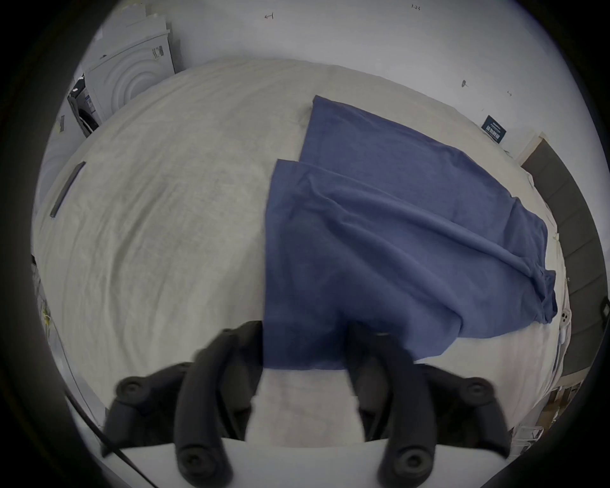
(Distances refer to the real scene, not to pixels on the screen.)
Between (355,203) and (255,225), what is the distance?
89mm

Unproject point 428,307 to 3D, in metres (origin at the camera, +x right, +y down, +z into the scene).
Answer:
(0.122, 0.062, 0.145)

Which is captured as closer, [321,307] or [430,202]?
[321,307]

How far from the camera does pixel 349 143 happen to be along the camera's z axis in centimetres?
19.4

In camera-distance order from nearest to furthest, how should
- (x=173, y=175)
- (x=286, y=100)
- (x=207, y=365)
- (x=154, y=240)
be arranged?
1. (x=207, y=365)
2. (x=154, y=240)
3. (x=173, y=175)
4. (x=286, y=100)

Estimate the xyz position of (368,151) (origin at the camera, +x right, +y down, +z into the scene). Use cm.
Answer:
(7.6, -11.3, 19.2)

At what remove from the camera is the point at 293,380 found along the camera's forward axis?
0.10 metres

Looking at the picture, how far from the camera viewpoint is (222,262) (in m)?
0.12

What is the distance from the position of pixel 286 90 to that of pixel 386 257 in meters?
0.34

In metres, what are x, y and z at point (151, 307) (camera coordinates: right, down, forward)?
(-0.123, 0.050, 0.103)

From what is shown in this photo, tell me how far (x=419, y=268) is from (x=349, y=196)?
0.09m

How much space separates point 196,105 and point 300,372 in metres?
0.43

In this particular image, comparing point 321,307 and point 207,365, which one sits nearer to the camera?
point 207,365

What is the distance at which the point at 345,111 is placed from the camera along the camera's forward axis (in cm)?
22.6

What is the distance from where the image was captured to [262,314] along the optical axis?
0.11 meters

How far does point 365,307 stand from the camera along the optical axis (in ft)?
0.44

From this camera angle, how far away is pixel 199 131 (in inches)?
7.52

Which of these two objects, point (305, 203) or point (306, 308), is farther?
point (305, 203)

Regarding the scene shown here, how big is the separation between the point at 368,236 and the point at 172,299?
17.3 cm

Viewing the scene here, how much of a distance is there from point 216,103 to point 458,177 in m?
0.43

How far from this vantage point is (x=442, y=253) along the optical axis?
0.557ft

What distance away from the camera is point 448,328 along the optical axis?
0.447 feet

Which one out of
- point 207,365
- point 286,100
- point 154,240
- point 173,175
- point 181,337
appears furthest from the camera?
point 286,100
